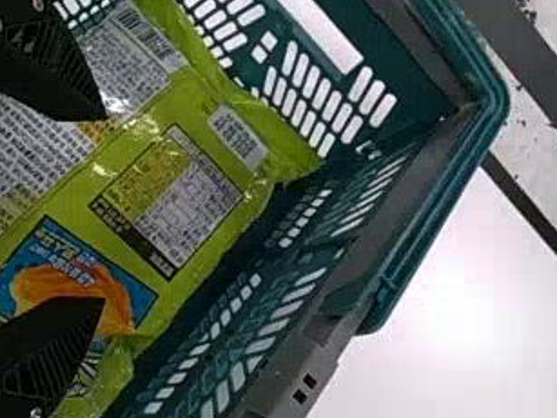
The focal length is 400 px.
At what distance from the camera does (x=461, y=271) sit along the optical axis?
36.8 centimetres

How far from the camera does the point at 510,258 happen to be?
0.40 metres

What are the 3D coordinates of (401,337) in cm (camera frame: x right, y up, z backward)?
(9.8, -10.3, -32.7)

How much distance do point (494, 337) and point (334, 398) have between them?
0.17m

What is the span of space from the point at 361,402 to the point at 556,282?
0.26m

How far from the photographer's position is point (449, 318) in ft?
1.16

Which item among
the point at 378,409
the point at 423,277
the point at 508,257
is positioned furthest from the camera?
the point at 508,257

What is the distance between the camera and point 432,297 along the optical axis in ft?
1.14

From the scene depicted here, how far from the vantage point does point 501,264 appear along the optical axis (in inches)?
15.43

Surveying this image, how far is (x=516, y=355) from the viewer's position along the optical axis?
1.244ft

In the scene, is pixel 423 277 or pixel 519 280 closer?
pixel 423 277

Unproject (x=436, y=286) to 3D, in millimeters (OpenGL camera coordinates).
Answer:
(134, -66, -352)

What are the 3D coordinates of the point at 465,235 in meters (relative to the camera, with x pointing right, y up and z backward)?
(0.170, -0.024, -0.378)

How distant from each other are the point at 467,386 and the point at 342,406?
0.12 m

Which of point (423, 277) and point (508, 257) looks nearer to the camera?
point (423, 277)

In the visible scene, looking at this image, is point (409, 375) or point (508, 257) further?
point (508, 257)

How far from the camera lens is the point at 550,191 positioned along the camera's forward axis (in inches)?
67.42

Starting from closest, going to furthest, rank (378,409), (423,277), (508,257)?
(378,409) < (423,277) < (508,257)

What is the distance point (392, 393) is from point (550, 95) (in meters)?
1.98

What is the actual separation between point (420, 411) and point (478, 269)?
0.451 feet

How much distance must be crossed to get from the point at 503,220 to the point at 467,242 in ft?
0.19

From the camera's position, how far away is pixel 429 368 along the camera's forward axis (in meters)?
0.33

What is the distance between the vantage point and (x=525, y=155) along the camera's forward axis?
1684 millimetres
